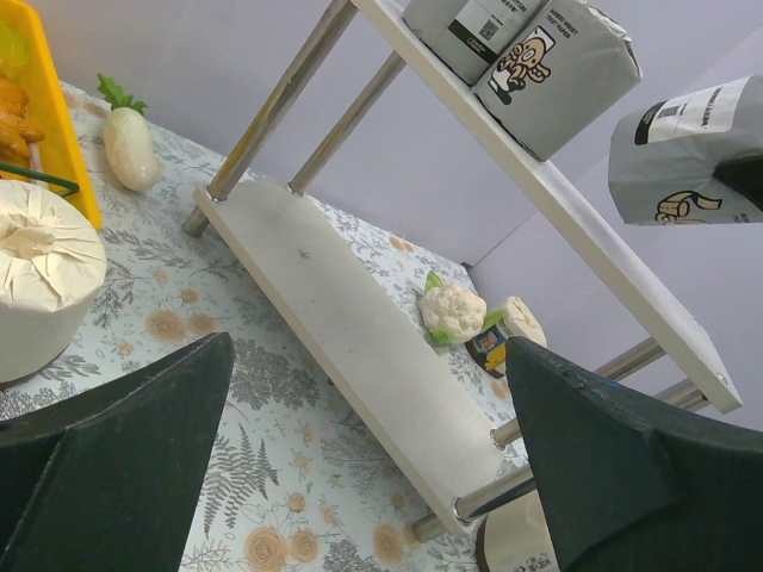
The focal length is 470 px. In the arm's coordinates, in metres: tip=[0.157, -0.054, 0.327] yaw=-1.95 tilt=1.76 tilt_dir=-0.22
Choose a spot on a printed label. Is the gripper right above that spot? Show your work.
Printed label: pixel (703, 112)
Going straight down, the gripper lands: below the image
Error right in the image: about 0.190 m
Error up in the image: about 0.255 m
Image right, in the arm's axes = (cos(yaw), sin(yaw)) = (cos(-1.95), sin(-1.95)) = (-0.370, -0.929)
Image up, in the arm's axes = (-sin(yaw), cos(yaw)) = (0.929, -0.370)
Move = error right * image right + error up * image up = 0.190 * (-0.370, -0.929) + 0.255 * (0.929, -0.370) = (0.167, -0.271) m
Target = tip + move = (0.157, -0.054) + (0.167, -0.271) = (0.324, -0.325) m
Length of the move = sqrt(0.167^2 + (-0.271)^2) = 0.318 m
Lined up (within 0.02 m)? 0.318 >= 0.02, so no
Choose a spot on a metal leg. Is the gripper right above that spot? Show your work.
Metal leg: pixel (335, 20)
Going straight down, the gripper lands: below the image
Error right in the image: about -0.059 m
Error up in the image: about 0.388 m
Image right, in the arm's axes = (cos(yaw), sin(yaw)) = (cos(-1.95), sin(-1.95)) = (-0.370, -0.929)
Image up, in the arm's axes = (-sin(yaw), cos(yaw)) = (0.929, -0.370)
Move = error right * image right + error up * image up = -0.059 * (-0.370, -0.929) + 0.388 * (0.929, -0.370) = (0.382, -0.089) m
Target = tip + move = (0.157, -0.054) + (0.382, -0.089) = (0.539, -0.143) m
Length of the move = sqrt(0.382^2 + (-0.089)^2) = 0.392 m
Lined up (within 0.02 m)? 0.392 >= 0.02, so no
